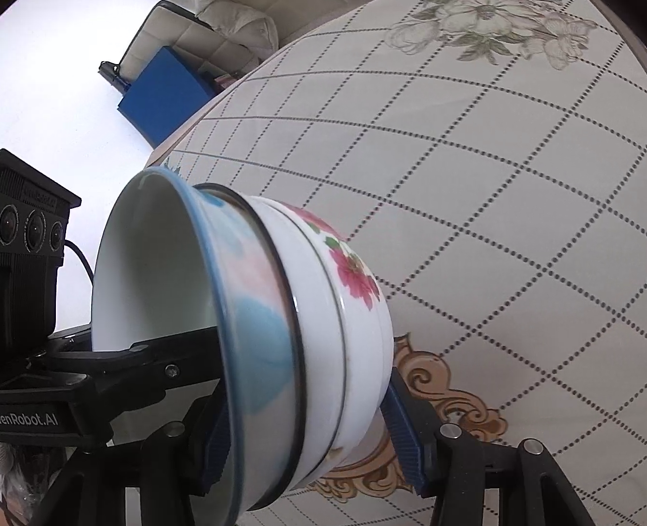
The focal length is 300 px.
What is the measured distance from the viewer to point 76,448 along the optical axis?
5.2 centimetres

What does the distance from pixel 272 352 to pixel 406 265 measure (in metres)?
0.153

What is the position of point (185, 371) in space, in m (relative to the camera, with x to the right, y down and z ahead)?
(-0.050, 0.039, 0.095)

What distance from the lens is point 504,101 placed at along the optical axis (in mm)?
152

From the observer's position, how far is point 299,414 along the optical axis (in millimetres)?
69

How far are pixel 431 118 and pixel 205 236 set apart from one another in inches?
7.48

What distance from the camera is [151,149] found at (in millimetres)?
907

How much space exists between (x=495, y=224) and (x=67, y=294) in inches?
38.93

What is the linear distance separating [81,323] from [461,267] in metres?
0.958

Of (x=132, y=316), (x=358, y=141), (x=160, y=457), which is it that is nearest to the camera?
(x=160, y=457)

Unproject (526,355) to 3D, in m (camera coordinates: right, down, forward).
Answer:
(0.125, 0.052, 0.144)

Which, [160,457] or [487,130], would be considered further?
[487,130]

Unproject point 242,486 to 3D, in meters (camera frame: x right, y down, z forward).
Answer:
(-0.020, 0.054, 0.056)

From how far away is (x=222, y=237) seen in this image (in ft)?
0.218

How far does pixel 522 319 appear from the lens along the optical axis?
0.486 ft

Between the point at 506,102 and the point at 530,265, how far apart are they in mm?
110

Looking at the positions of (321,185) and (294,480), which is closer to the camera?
(294,480)

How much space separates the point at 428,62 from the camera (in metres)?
0.185

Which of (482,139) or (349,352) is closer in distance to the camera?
(349,352)

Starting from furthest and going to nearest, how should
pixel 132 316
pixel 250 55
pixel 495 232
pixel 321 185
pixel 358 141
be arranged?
pixel 250 55 → pixel 321 185 → pixel 358 141 → pixel 495 232 → pixel 132 316

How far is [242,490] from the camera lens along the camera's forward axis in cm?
5.6

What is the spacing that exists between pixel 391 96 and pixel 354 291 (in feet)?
0.618

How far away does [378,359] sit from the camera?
91 millimetres
